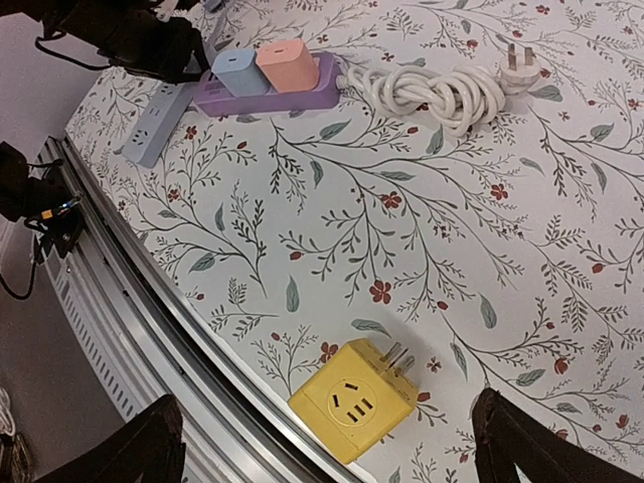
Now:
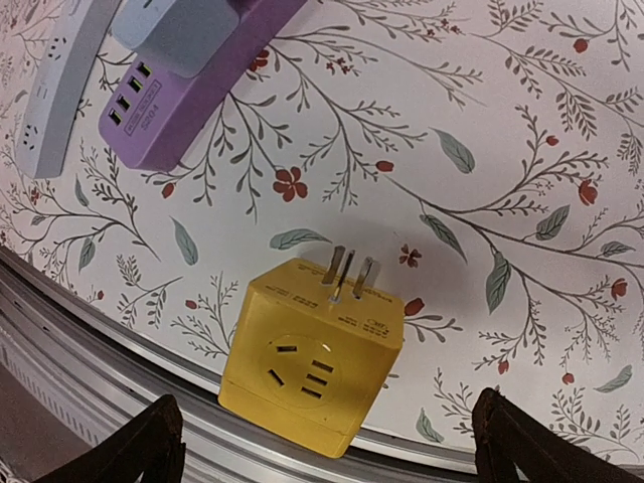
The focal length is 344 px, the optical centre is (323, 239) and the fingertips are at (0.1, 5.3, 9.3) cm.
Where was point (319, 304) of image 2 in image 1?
[379, 370]
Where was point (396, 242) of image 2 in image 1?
[429, 353]
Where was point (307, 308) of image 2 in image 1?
[373, 369]
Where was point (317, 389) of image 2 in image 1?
[357, 416]
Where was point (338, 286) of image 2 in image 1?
[390, 365]
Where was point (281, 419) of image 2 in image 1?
[324, 426]
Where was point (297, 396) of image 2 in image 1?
[342, 416]
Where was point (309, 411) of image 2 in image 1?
[345, 427]
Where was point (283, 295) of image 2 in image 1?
[362, 356]
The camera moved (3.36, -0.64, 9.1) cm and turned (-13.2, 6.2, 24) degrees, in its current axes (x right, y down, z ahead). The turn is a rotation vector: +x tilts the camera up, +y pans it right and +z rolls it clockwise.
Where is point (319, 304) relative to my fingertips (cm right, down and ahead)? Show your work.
In image 1: (379, 370)
Lens distortion: too large to triangulate
Depth: about 12.4 cm
Right of the camera = (x - centre x) * depth / focal length = (319 - 323) * 12.4 / 344 = -0.1 cm
Down from the camera = (y - centre y) * depth / focal length = (304 - 239) * 12.4 / 344 = 2.3 cm
From the fingertips = (right, down, depth) - fingertips = (-0.1, 2.3, 12.4) - (0.1, 5.3, 9.3) = (-0.2, -3.0, 3.1) cm
Between the fingers? no
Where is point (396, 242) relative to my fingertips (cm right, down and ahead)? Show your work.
In image 1: (429, 353)
Lens distortion: too large to triangulate
Depth: about 16.3 cm
Right of the camera = (x - centre x) * depth / focal length = (396 - 323) * 16.3 / 344 = 3.5 cm
Down from the camera = (y - centre y) * depth / focal length = (242 - 239) * 16.3 / 344 = 0.1 cm
From the fingertips = (right, down, depth) - fingertips = (3.5, 0.1, 16.3) - (0.1, 5.3, 9.3) = (3.4, -5.2, 7.0) cm
Between the fingers? no
